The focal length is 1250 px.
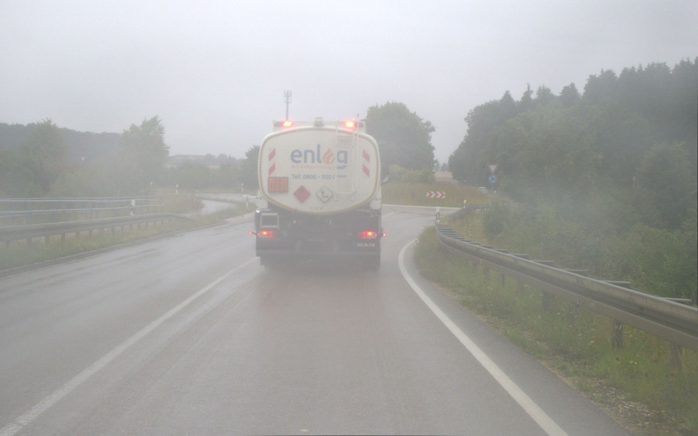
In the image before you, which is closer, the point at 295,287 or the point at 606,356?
the point at 606,356

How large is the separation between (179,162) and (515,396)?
1502cm

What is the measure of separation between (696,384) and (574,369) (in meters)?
1.46

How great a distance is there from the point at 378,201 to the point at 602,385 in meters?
13.8

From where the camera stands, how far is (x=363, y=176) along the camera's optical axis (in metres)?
24.0

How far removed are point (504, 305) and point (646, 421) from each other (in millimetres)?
8012

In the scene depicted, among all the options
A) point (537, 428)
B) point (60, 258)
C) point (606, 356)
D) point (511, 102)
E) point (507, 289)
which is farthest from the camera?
point (60, 258)

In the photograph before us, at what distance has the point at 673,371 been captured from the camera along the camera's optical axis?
32.8ft

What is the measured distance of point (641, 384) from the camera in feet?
34.4

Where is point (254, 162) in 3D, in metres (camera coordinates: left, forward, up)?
(1.78, 23.95, 0.98)

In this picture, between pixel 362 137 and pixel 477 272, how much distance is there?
343cm

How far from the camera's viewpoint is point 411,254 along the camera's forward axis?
24.0 metres

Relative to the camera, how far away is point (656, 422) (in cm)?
867

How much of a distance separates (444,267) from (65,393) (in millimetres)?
15020

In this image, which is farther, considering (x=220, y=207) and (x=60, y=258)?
(x=60, y=258)

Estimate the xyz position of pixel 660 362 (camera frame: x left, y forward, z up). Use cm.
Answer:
(-260, 1031, -123)

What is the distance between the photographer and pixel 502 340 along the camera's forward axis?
1334 centimetres

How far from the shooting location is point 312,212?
24049 mm

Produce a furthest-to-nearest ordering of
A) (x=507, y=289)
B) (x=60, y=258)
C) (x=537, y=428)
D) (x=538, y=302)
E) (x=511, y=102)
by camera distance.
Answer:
(x=60, y=258), (x=511, y=102), (x=507, y=289), (x=538, y=302), (x=537, y=428)

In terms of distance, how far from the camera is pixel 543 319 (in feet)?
48.2

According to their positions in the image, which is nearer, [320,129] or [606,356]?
[606,356]

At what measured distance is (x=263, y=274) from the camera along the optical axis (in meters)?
24.0

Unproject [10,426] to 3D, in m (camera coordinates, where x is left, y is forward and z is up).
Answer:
(2.17, 8.06, -1.37)
